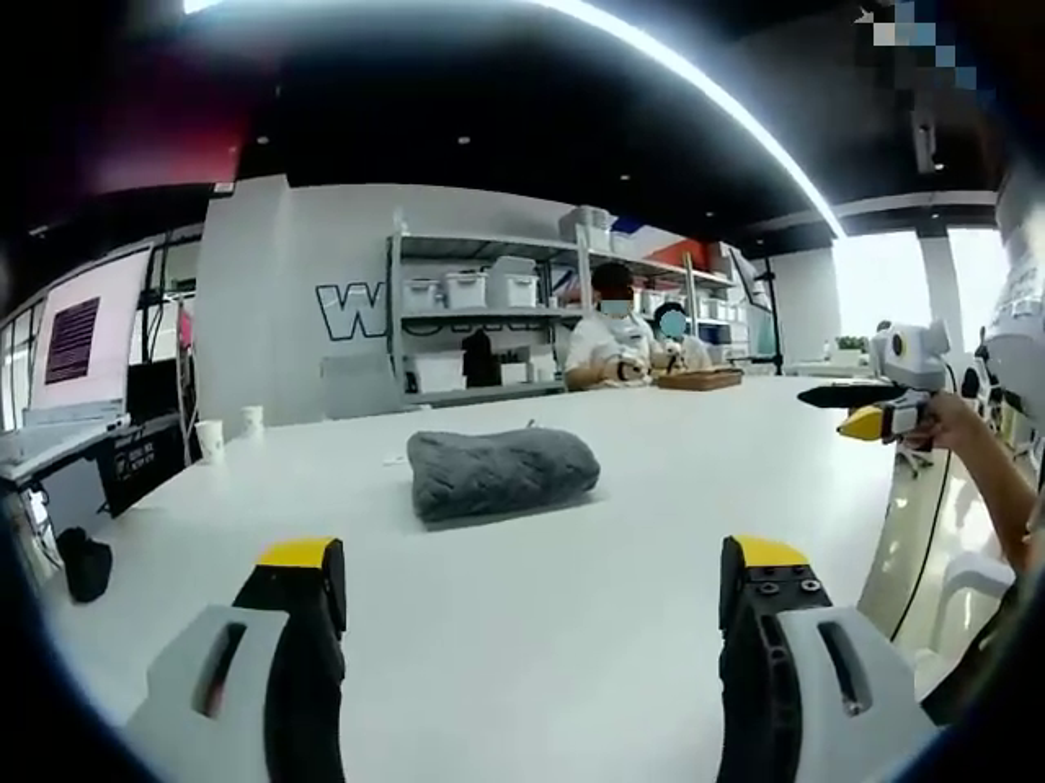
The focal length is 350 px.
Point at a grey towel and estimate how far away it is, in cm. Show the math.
Location: (498, 472)
Opposite edges: (412, 478), (594, 457)
Size in pixels = sqrt((594 - 412)^2 + (478 - 457)^2) = 183 px
Physical size ≈ 19.4 cm
Depth = focal length * physical size / size in pixels = 350 * 19.4 / 183 = 37.1 cm
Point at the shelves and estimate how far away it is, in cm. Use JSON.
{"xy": [474, 312], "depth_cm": 231.7}
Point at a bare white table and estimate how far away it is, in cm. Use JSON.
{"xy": [523, 653], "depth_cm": 15.2}
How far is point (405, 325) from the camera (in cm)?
269.1
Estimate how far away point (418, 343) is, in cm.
277.2
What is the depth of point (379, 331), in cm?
260.3
